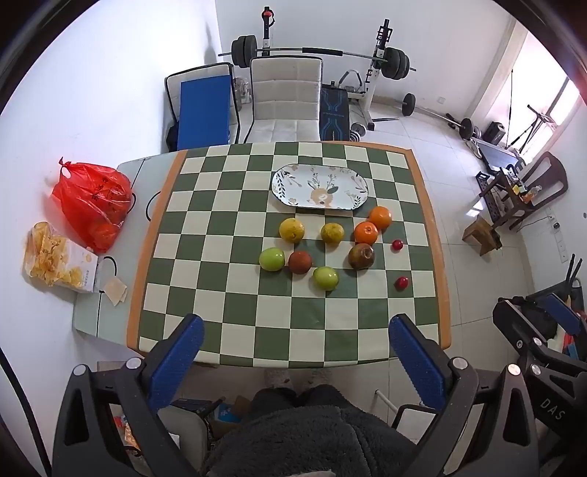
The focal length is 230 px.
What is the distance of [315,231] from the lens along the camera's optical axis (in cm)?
58.5

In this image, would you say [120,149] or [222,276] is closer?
[222,276]

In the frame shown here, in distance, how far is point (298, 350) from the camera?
470 mm

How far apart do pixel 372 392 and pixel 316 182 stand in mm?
1127

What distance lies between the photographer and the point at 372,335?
0.485 metres

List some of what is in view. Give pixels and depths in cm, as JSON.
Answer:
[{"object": "desk", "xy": [176, 235], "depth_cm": 57.3}]

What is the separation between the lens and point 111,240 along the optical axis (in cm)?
53.9

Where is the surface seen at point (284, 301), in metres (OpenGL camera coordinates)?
(-0.025, -0.120, -0.514)

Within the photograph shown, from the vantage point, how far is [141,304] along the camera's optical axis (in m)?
0.492

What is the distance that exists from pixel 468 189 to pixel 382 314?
198.5 centimetres

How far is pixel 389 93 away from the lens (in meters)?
1.944

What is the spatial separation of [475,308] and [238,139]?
6.440ft

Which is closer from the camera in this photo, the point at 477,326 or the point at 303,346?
the point at 303,346

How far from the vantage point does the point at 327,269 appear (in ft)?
1.654

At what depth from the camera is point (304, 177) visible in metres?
0.644

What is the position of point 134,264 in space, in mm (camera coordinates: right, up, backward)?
(-471, -44, -535)

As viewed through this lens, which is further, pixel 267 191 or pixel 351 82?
pixel 351 82

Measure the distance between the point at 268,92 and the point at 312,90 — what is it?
0.831 ft
